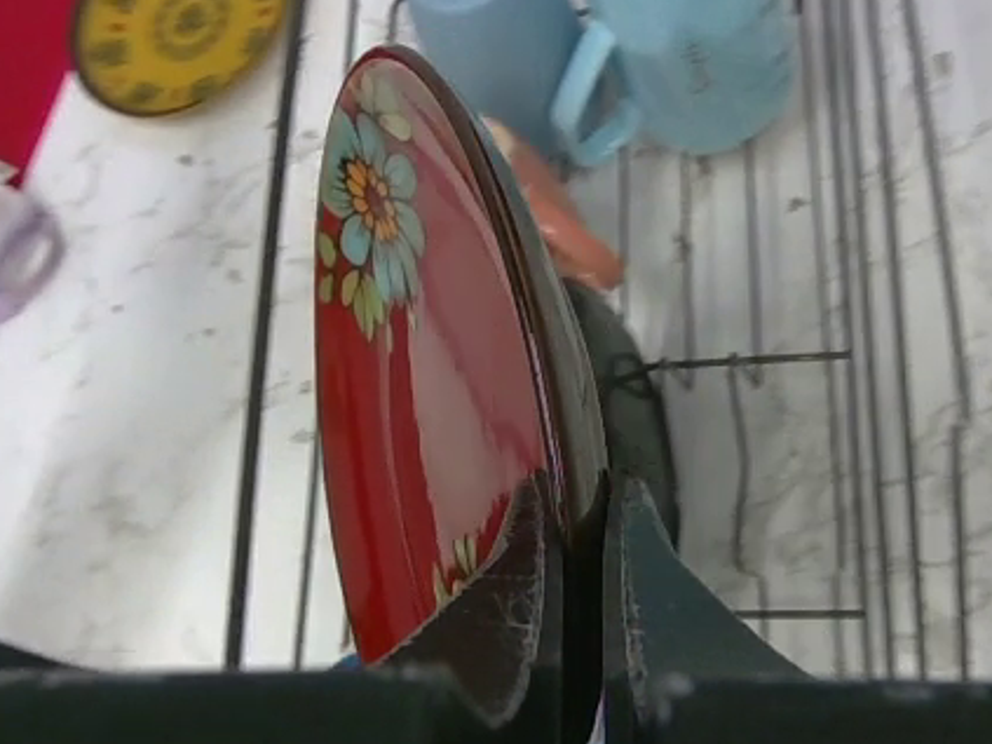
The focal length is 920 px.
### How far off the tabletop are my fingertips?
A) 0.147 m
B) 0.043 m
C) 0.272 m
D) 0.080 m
C

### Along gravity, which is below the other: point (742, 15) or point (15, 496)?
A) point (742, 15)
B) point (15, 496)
B

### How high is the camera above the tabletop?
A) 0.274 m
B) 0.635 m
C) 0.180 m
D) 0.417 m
D

